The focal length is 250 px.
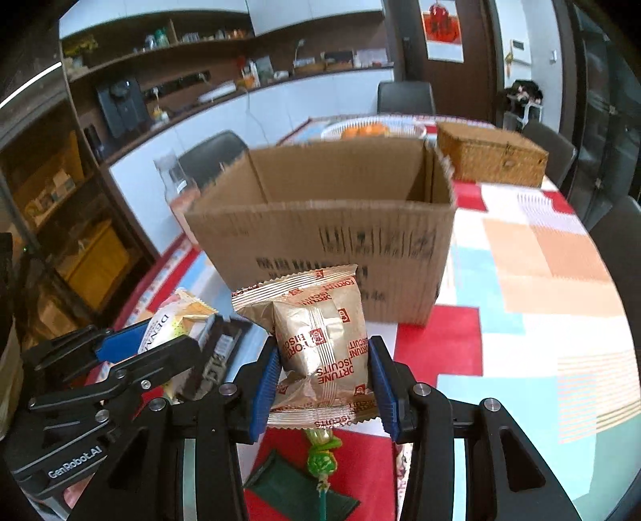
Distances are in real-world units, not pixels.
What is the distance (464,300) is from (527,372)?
0.117m

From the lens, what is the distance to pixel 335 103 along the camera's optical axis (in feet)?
5.279

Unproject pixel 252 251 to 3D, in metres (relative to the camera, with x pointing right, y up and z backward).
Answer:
(-0.064, 0.022, -0.216)

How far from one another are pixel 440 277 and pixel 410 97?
1.634 meters

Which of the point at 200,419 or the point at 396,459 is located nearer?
the point at 200,419

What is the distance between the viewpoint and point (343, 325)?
4.33 inches

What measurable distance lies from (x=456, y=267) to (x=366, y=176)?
0.165 m

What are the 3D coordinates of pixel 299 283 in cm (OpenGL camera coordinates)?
(-1.2, -0.4, -12.1)

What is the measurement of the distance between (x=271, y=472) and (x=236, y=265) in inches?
8.04

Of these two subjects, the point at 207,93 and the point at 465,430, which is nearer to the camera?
the point at 465,430

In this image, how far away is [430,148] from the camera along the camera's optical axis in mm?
218

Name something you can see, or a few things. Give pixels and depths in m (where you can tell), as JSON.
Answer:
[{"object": "open box", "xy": [325, 224], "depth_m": 0.171}, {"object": "table", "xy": [540, 280]}, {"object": "gold biscuit packet", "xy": [320, 344], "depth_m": 0.104}, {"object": "green lollipop", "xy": [320, 461], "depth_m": 0.159}]

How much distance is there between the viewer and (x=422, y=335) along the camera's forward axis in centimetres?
24.2

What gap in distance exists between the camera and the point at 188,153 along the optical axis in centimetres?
73.8

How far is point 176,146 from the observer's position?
884 millimetres

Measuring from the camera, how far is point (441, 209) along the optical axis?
0.138 meters

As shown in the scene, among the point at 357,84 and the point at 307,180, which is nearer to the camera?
the point at 307,180

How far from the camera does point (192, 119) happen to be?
918mm
